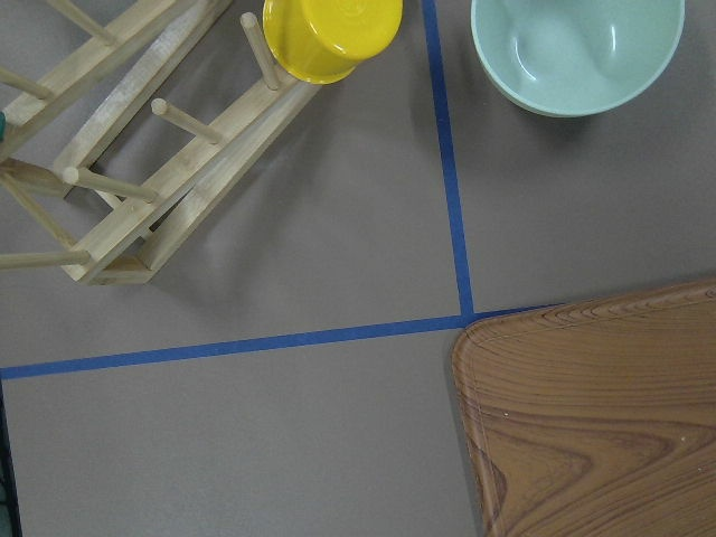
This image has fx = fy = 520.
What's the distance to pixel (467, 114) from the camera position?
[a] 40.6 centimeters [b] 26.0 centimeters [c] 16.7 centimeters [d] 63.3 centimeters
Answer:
[a] 40.6 centimeters
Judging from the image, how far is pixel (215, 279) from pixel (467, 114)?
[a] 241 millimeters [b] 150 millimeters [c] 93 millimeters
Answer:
[a] 241 millimeters
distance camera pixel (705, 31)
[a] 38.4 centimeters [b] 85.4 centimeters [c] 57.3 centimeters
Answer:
[a] 38.4 centimeters
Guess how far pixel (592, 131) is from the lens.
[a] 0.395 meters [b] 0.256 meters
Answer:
[a] 0.395 meters
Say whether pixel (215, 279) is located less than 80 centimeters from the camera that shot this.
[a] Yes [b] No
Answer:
[a] Yes
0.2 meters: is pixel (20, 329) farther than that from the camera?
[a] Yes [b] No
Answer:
[a] Yes
